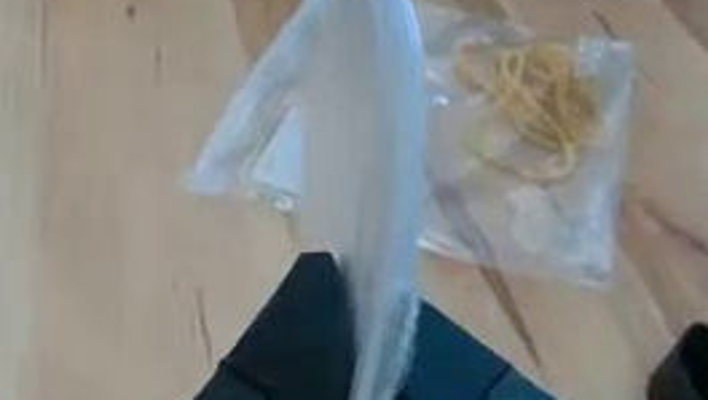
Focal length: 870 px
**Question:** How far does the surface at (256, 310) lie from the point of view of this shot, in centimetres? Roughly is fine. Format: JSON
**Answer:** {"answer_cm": 29}

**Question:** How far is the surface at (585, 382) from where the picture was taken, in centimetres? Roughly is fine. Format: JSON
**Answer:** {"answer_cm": 29}

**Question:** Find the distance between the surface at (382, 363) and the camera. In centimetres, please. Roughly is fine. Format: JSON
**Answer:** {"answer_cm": 8}

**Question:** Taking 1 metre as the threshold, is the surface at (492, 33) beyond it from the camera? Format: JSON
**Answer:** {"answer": false}

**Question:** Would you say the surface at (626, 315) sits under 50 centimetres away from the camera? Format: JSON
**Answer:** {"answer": true}

